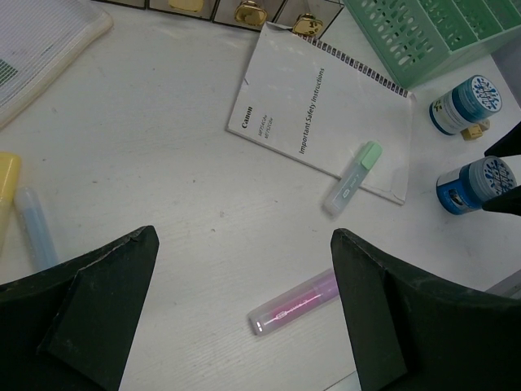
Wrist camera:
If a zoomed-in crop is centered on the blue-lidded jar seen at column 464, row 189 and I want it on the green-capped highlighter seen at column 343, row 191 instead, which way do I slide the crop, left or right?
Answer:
left
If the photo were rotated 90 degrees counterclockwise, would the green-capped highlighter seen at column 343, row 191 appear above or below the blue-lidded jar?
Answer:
below
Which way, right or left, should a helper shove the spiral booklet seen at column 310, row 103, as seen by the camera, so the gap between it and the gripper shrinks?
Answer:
left
